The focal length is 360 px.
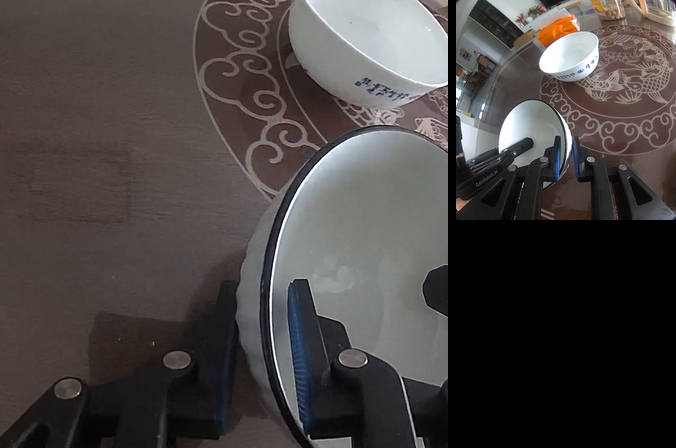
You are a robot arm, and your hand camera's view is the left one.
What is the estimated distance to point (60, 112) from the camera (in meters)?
0.16

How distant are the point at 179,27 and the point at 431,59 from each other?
0.532 ft

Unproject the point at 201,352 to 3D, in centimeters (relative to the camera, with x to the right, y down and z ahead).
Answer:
(-0.6, 3.0, 8.2)

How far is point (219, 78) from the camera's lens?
0.628 feet

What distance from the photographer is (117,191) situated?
0.515 ft

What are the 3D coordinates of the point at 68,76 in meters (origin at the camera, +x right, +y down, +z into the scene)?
(-0.087, -0.078, 0.170)

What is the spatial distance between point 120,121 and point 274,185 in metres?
0.08

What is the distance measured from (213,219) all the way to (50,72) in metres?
0.12

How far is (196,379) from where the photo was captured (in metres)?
0.07

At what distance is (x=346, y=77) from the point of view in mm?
164

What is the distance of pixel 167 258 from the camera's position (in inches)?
6.00

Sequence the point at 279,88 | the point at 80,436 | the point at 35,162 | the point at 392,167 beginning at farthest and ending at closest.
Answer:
the point at 279,88 → the point at 35,162 → the point at 392,167 → the point at 80,436

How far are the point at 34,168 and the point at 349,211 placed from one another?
138 mm

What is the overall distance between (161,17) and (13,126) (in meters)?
0.11

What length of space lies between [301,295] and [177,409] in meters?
0.05

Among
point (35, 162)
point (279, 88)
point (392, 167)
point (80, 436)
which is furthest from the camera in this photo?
point (279, 88)

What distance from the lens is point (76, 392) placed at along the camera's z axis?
0.222 ft

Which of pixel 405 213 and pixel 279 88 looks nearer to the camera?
pixel 405 213

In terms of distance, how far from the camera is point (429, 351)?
4.87 inches

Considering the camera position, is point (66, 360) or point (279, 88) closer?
point (66, 360)

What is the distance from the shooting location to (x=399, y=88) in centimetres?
15.7

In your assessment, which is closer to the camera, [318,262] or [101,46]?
[318,262]

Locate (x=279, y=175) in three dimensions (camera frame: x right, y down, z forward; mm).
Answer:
(28, -24, 178)
